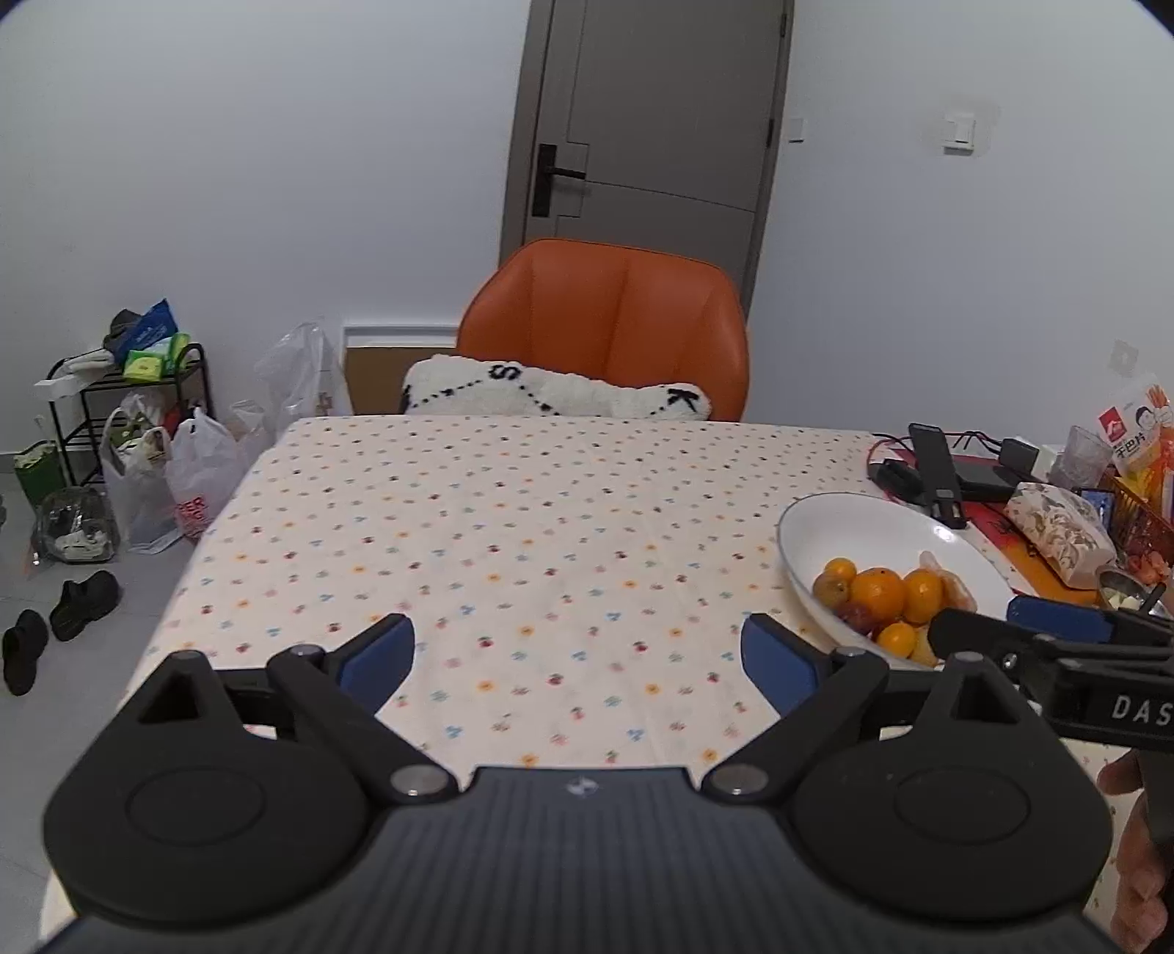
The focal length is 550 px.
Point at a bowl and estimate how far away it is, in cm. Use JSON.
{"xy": [800, 529], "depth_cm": 38.0}
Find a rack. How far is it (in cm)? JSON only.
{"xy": [125, 397], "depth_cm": 129.0}
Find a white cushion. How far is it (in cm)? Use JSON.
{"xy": [551, 393], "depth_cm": 80.7}
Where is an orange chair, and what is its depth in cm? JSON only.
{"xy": [610, 323], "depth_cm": 88.6}
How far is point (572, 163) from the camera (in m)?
1.453
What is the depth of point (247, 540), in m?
0.333
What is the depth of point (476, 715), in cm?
24.9
